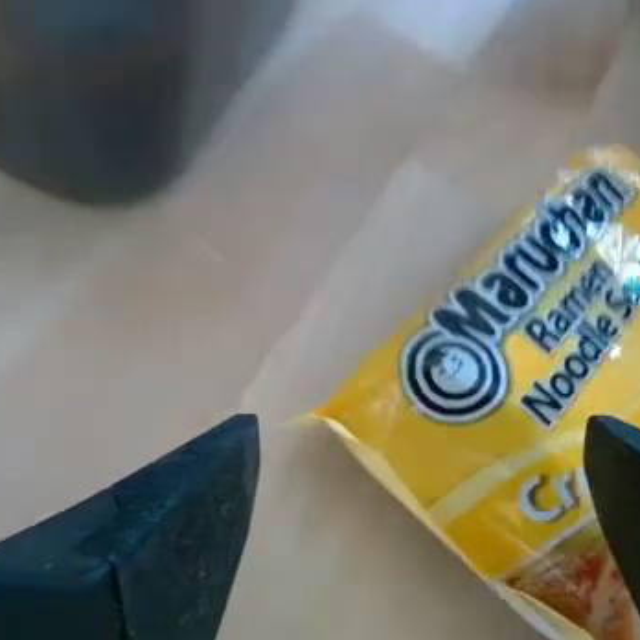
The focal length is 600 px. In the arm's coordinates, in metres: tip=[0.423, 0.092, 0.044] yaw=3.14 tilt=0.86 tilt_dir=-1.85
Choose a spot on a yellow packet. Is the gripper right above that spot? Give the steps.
Yellow packet: at (578, 381)
Going straight down, the gripper lands at: (383, 463)
Offset right in the picture ≈ 0.046 m
Offset up in the picture ≈ 0.020 m
Picture right, in the arm's axes = (cos(yaw), sin(yaw)) = (cos(3.14), sin(3.14)) = (-1.000, 0.002)
Picture up, in the arm's axes = (-sin(yaw), cos(yaw)) = (-0.002, -1.000)
Move = offset right · picture right + offset up · picture up = 0.046 · (-1.000, 0.002) + 0.020 · (-0.002, -1.000) = (-0.046, -0.020) m
New position = tip + move = (0.423, 0.092) + (-0.046, -0.020) = (0.377, 0.072) m
Distance to move = √((-0.046)² + (-0.020)²) = 0.050 m
Lined up (within 0.02 m)? 0.050 ≥ 0.02, so no
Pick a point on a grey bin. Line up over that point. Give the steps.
Grey bin: at (46, 80)
Going straight down, the gripper lands at: (383, 463)
Offset right in the picture ≈ -0.078 m
Offset up in the picture ≈ 0.068 m
Picture right, in the arm's axes = (cos(yaw), sin(yaw)) = (cos(3.14), sin(3.14)) = (-1.000, 0.002)
Picture up, in the arm's axes = (-sin(yaw), cos(yaw)) = (-0.002, -1.000)
Move = offset right · picture right + offset up · picture up = -0.078 · (-1.000, 0.002) + 0.068 · (-0.002, -1.000) = (0.078, -0.068) m
New position = tip + move = (0.423, 0.092) + (0.078, -0.068) = (0.501, 0.024) m
Distance to move = √(0.078² + (-0.068)²) = 0.103 m
Lined up to begin with (within 0.02 m)? 0.103 ≥ 0.02, so no
